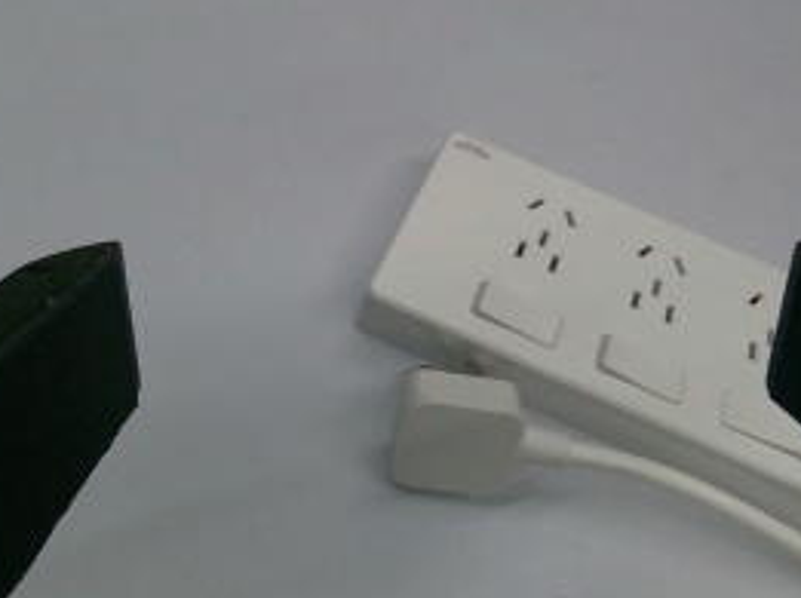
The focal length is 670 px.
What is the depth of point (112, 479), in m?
0.192
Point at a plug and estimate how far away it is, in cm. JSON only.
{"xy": [464, 437], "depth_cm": 19.1}
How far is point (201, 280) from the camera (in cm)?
23.2
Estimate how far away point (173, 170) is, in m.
0.255
